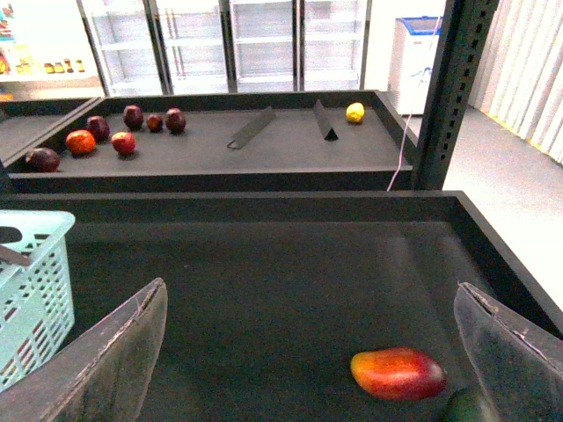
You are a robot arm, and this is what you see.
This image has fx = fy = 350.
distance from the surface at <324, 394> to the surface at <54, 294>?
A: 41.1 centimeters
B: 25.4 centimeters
A
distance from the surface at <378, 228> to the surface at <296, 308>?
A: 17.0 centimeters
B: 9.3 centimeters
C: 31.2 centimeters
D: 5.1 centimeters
C
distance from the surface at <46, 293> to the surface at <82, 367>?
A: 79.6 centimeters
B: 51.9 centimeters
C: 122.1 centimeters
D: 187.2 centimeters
B
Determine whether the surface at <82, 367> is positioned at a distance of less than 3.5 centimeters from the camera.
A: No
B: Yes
A
